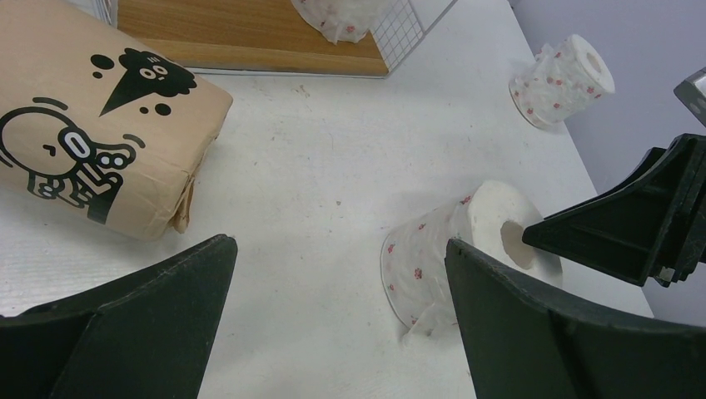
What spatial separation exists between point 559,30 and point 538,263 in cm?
68.7

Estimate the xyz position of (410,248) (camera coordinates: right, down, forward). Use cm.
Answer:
(5.2, 3.9, 31.5)

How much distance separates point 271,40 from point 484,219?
27.1cm

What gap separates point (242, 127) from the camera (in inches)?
12.79

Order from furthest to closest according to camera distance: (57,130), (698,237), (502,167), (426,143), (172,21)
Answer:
(502,167) → (426,143) → (172,21) → (698,237) → (57,130)

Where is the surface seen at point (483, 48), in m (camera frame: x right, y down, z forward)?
(0.238, -0.280, 0.644)

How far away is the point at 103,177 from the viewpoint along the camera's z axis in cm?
17.7

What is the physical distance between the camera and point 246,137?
0.323 metres

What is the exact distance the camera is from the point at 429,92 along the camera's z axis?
0.502 m

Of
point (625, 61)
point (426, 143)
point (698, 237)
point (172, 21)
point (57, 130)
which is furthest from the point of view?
point (625, 61)

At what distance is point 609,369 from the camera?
0.180 ft

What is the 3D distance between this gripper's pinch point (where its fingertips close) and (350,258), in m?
0.187

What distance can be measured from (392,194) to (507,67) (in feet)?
1.455

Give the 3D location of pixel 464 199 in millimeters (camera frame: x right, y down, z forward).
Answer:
(89, -4, 281)

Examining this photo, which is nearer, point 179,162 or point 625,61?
point 179,162

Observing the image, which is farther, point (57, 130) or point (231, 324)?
point (231, 324)

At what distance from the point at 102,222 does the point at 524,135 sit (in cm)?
60.2

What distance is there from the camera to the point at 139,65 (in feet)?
0.640

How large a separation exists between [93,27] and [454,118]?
42.7cm

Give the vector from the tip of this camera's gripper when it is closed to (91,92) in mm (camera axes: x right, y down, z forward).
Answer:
(-122, -71, 25)

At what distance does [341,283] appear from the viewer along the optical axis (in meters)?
0.319

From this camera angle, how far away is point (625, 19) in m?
0.655

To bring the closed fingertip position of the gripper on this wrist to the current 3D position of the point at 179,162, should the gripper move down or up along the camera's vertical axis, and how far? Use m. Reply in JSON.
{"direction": "up", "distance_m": 0.039}

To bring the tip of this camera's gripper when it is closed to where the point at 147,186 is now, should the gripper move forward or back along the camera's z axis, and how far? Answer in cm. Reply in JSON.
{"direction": "forward", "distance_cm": 3.4}

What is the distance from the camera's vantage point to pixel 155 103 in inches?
7.42

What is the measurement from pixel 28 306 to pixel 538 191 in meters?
0.596

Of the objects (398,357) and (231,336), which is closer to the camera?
(231,336)
